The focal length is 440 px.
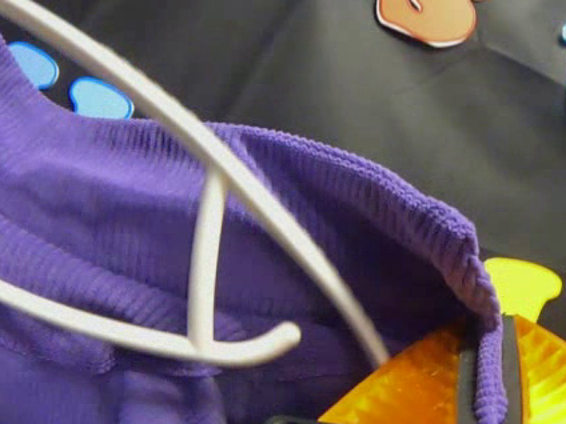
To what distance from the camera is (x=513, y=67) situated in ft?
2.12

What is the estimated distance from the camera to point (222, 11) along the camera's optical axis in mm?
643

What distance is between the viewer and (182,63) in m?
0.64

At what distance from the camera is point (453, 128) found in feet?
2.09

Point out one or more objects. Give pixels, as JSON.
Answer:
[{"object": "hanger", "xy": [204, 259]}]

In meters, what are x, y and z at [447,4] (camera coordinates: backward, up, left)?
(-0.651, 0.430, -0.276)

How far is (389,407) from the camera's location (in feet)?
0.31

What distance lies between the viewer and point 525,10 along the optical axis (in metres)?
0.66

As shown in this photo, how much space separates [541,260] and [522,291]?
0.07 meters

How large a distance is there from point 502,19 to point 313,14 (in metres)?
0.37

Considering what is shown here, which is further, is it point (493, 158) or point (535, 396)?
point (493, 158)

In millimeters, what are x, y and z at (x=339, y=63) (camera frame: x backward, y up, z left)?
(-640, 264, -80)

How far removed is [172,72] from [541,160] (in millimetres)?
644

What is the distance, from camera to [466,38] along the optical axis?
648mm

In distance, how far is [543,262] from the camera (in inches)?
24.57

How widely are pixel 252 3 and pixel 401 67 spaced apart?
0.28 meters

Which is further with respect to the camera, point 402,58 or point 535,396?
point 402,58
